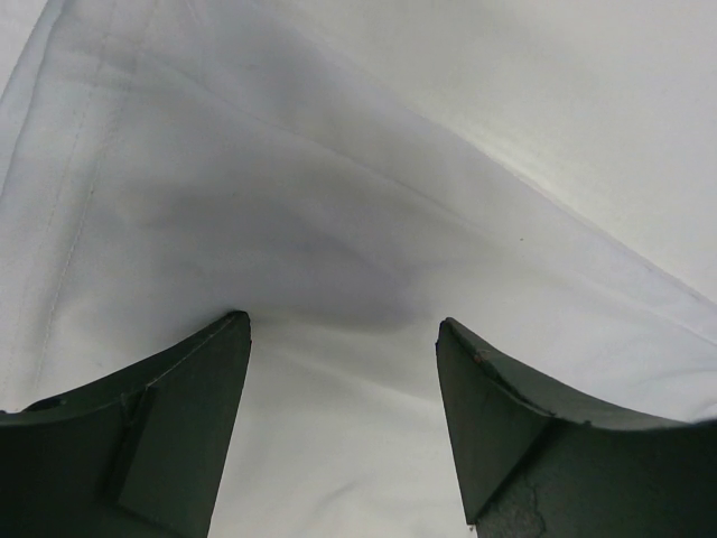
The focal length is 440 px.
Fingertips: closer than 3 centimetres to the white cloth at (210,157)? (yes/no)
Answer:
no
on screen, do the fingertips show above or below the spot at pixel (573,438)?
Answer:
above
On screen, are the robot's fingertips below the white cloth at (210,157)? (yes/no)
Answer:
yes
